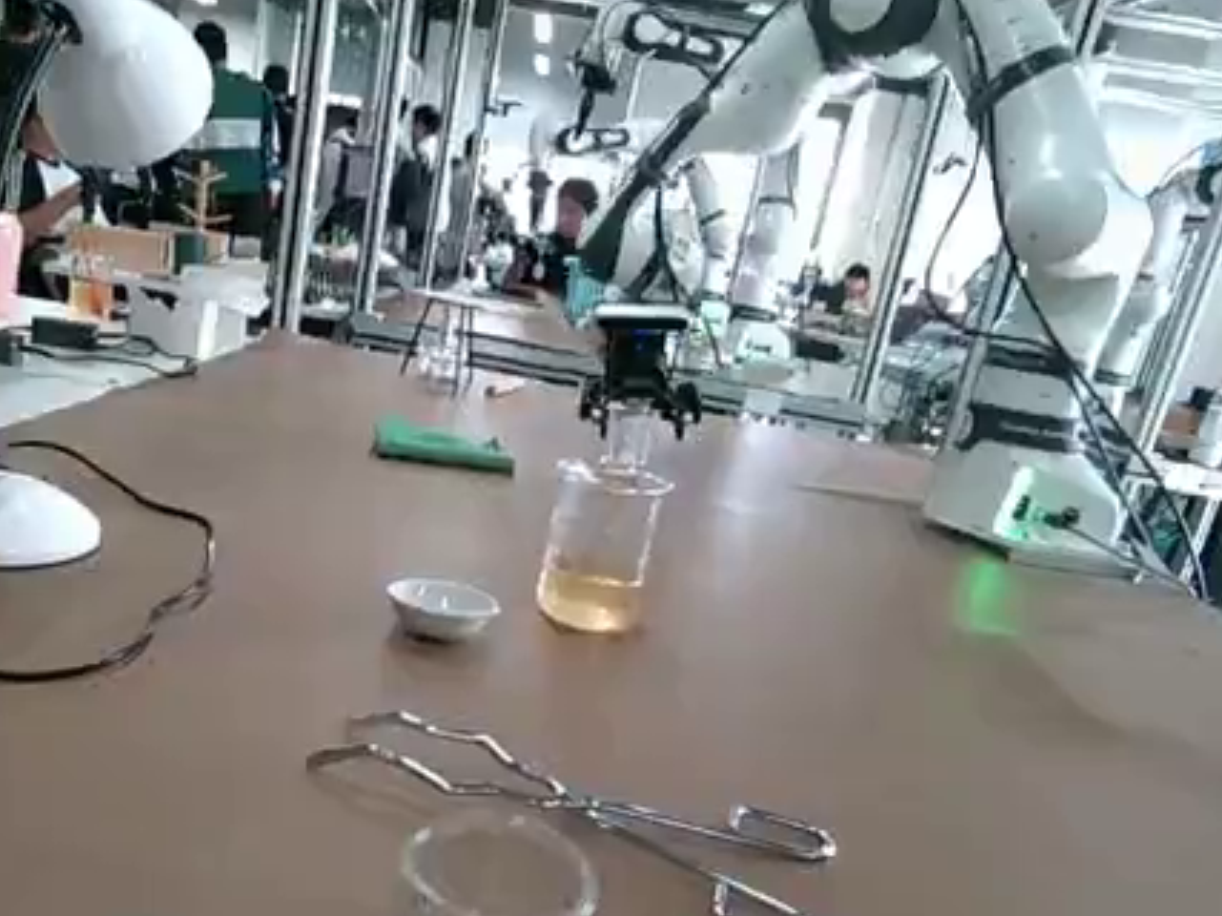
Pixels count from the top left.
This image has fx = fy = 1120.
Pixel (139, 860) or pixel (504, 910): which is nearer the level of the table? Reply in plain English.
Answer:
Pixel (139, 860) is lower.
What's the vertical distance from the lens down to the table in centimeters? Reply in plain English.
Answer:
The camera is at 23.3 centimetres.
